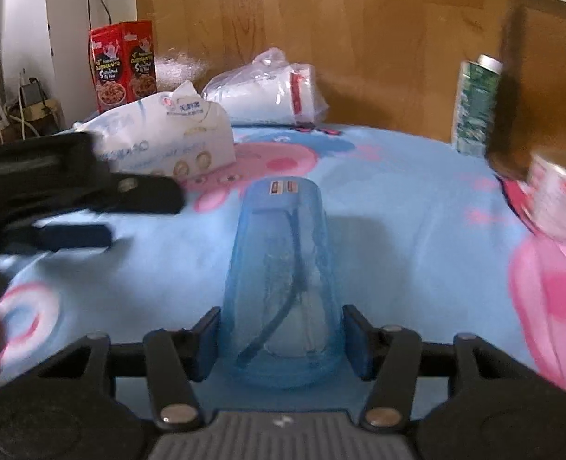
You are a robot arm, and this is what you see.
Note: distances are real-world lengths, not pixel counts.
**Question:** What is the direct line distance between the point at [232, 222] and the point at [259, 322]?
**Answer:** 13.2 cm

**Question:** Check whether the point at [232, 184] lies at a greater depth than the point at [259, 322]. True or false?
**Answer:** True

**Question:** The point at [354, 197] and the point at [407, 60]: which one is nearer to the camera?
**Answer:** The point at [354, 197]

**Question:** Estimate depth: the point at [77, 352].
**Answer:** 7.4 cm

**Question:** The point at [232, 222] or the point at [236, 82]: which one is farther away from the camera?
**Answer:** The point at [236, 82]

